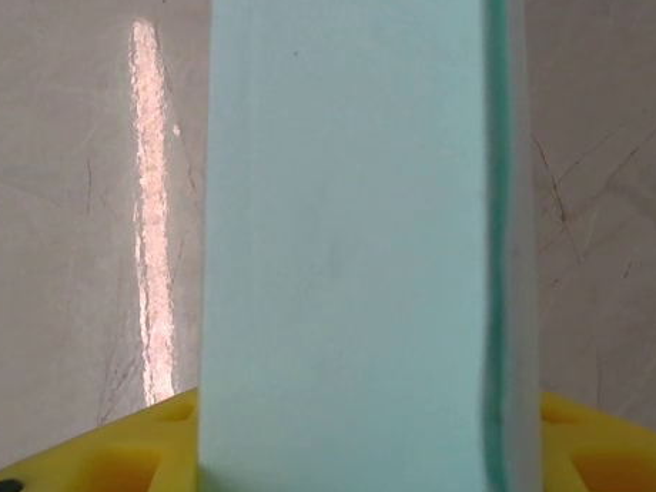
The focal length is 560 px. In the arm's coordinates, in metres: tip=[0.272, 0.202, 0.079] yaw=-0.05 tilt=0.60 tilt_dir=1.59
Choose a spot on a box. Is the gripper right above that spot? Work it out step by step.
Box: at (354, 196)
Where the gripper would land: (370, 422)
Error right in the image ≈ 0.000 m
Error up in the image ≈ 0.032 m
Image right, in the arm's axes = (cos(yaw), sin(yaw)) = (cos(-0.05), sin(-0.05)) = (0.999, -0.050)
Image up, in the arm's axes = (-sin(yaw), cos(yaw)) = (0.050, 0.999)
Move = error right · image right + error up · image up = 0.000 · (0.999, -0.050) + 0.032 · (0.050, 0.999) = (0.002, 0.032) m
New position = tip + move = (0.272, 0.202) + (0.002, 0.032) = (0.274, 0.234) m
Length of the move = √(0.002² + 0.032²) = 0.032 m
Lined up (within 0.02 m)? 0.032 ≥ 0.02, so no
